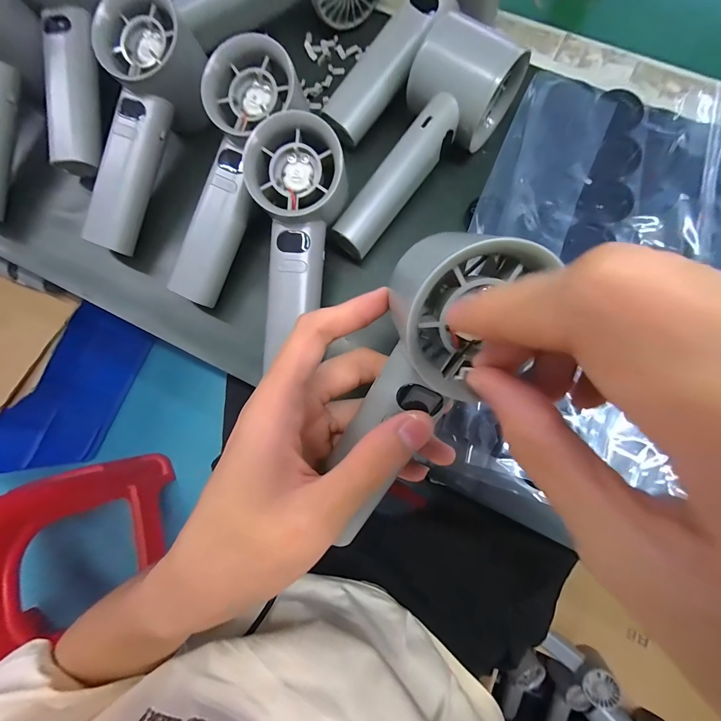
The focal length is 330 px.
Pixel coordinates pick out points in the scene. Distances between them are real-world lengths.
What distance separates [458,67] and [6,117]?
0.321m

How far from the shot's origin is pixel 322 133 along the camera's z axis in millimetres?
189

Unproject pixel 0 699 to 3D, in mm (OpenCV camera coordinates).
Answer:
(-209, 197, 192)

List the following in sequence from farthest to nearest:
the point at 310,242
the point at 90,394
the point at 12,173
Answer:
the point at 90,394 → the point at 12,173 → the point at 310,242

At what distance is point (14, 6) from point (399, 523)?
0.608m

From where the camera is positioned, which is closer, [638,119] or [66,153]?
[638,119]

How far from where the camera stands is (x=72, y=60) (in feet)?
0.783

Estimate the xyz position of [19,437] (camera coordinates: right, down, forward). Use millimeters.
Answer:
(-748, 168, 724)

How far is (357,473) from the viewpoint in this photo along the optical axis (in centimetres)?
12.6

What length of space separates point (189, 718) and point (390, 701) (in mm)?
129

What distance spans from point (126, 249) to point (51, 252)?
85mm

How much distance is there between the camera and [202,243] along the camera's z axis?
8.51 inches

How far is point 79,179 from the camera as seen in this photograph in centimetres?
26.5

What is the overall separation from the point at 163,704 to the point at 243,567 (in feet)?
0.608

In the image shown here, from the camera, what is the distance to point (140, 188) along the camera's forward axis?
0.233 meters

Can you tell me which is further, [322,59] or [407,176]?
[322,59]

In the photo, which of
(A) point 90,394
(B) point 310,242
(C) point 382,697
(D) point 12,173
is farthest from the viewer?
(A) point 90,394

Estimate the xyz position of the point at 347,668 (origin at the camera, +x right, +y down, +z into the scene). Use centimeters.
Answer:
(-1.0, 23.3, 25.0)

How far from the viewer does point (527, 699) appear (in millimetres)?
615

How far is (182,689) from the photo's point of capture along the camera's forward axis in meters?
0.214

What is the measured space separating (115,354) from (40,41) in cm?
74.9

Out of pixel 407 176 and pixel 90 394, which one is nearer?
pixel 407 176

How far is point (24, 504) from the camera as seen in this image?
640 millimetres
